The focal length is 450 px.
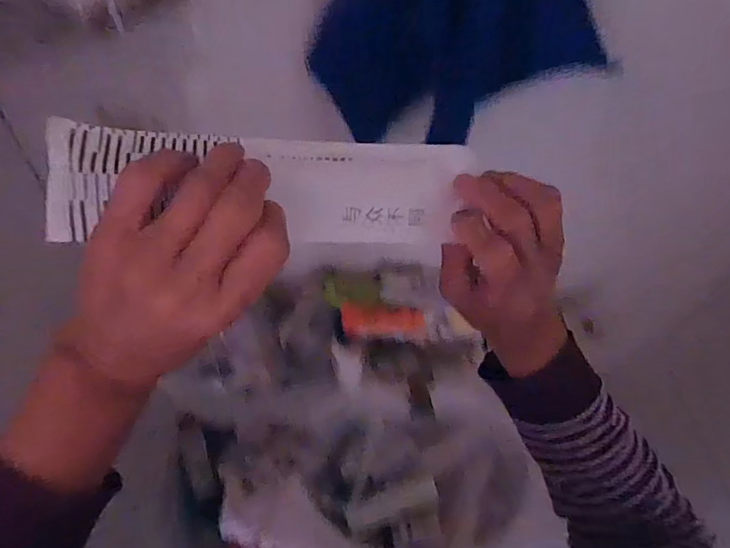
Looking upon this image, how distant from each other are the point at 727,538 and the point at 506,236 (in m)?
0.77

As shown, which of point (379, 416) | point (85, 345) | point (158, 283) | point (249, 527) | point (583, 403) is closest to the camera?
point (158, 283)

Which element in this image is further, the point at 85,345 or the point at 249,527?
the point at 249,527

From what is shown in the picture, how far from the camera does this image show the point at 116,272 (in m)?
0.20

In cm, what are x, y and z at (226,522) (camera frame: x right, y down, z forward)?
(-20.8, 37.4, 67.4)

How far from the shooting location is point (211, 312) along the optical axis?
20.2 centimetres

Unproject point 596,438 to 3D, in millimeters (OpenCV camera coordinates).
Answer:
(171, 122, 332)

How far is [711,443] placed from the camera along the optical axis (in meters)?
0.68

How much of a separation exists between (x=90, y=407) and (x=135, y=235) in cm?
9.4

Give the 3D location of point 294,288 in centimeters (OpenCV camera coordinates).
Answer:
(-10.5, 2.2, 66.3)

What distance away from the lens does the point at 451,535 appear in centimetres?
68.1

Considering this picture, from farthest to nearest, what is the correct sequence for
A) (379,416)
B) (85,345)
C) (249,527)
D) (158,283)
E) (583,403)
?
(379,416)
(249,527)
(583,403)
(85,345)
(158,283)

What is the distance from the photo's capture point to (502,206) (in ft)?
0.81

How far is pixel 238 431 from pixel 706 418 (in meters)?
0.70

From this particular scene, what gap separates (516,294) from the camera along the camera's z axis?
253mm

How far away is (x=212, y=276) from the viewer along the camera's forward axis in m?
0.20

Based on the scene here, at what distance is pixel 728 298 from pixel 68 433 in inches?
28.18

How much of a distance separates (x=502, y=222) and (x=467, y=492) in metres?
0.68

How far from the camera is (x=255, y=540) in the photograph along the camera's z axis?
0.65 metres

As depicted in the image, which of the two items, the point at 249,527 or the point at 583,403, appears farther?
the point at 249,527

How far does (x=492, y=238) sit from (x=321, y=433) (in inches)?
23.73

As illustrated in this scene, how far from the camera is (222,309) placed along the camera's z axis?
20.4 centimetres
